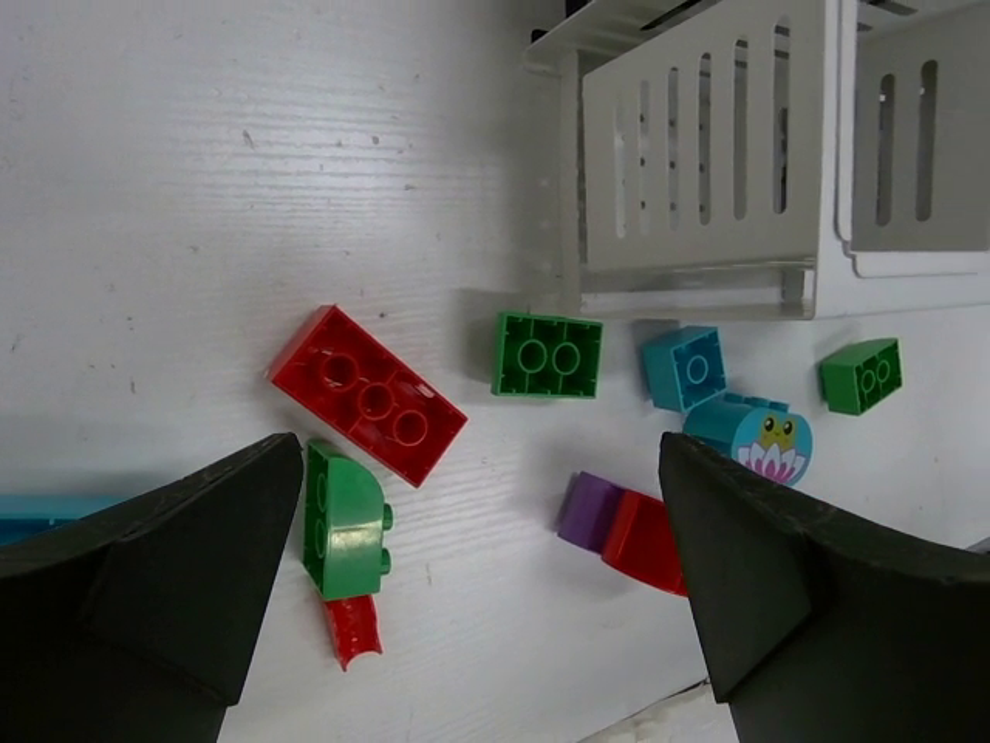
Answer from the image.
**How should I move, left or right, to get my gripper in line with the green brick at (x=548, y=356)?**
right

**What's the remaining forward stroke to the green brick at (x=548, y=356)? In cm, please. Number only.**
7.7

